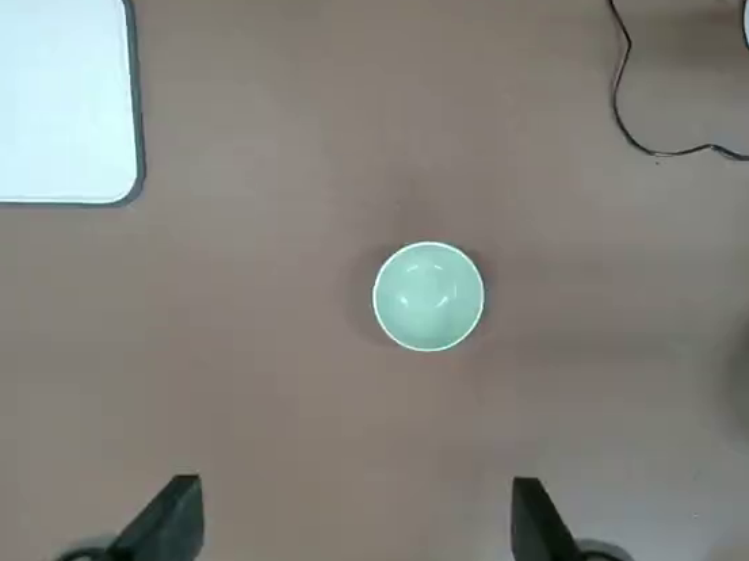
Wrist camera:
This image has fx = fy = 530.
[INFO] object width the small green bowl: 124 mm
